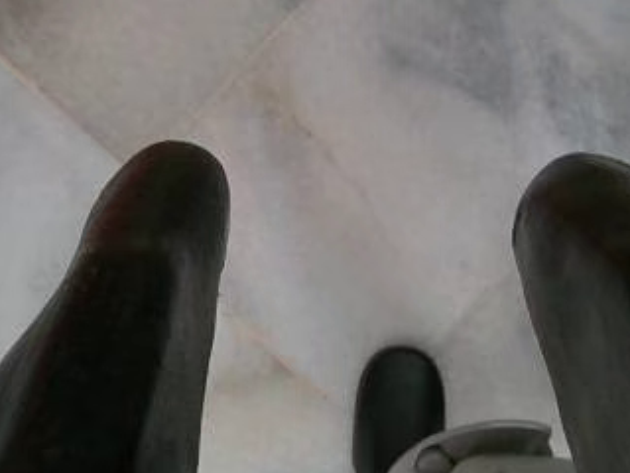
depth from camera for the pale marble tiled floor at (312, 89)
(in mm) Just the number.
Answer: 660
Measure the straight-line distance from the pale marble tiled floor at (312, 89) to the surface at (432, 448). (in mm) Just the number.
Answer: 379
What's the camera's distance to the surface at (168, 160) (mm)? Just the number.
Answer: 99
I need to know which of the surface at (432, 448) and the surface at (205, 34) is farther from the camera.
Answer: surface at (205, 34)
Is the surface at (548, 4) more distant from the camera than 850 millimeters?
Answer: No.
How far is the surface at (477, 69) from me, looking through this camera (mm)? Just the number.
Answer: 657
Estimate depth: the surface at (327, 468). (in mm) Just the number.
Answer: 655
